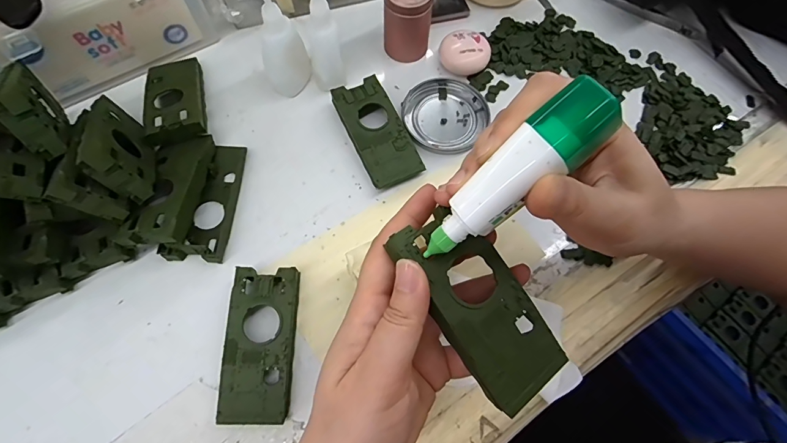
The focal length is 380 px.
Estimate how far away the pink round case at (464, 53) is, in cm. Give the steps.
Edge pixels: (438, 51), (491, 51)
Real span ~ 5.2 cm
Span in the image = 491 - 438 = 53 px
Depth = focal length * real span / span in the image = 380 * 5.2 / 53 = 37.3 cm
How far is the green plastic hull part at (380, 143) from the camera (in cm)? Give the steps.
Edge pixels: (343, 86), (393, 186)
Real span ~ 9.9 cm
Span in the image = sqrt((393 - 343)**2 + (186 - 86)**2) = 112 px
Depth = focal length * real span / span in the image = 380 * 9.9 / 112 = 33.6 cm
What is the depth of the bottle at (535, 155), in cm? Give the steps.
Edge pixels: (425, 258), (609, 92)
Real span ~ 10.6 cm
Span in the image = sqrt((609 - 425)**2 + (258 - 92)**2) = 248 px
Depth = focal length * real span / span in the image = 380 * 10.6 / 248 = 16.2 cm
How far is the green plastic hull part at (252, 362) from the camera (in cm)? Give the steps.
Edge pixels: (265, 275), (251, 424)
Real span ~ 10.7 cm
Span in the image = sqrt((265 - 251)**2 + (424 - 275)**2) = 150 px
Depth = focal length * real span / span in the image = 380 * 10.7 / 150 = 27.1 cm
